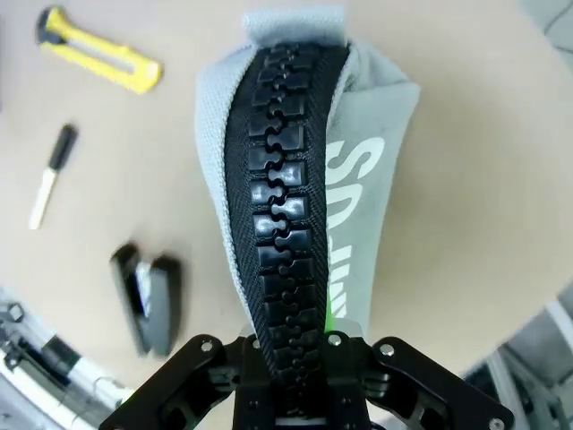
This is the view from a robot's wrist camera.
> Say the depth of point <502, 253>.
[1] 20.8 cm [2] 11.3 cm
[1] 20.8 cm
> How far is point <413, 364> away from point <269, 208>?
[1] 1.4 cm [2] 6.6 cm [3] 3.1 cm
[2] 6.6 cm
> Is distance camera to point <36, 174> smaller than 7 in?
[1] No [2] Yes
[1] No
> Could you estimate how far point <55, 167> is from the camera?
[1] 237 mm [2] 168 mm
[1] 237 mm
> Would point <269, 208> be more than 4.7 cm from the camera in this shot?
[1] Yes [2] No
[1] Yes
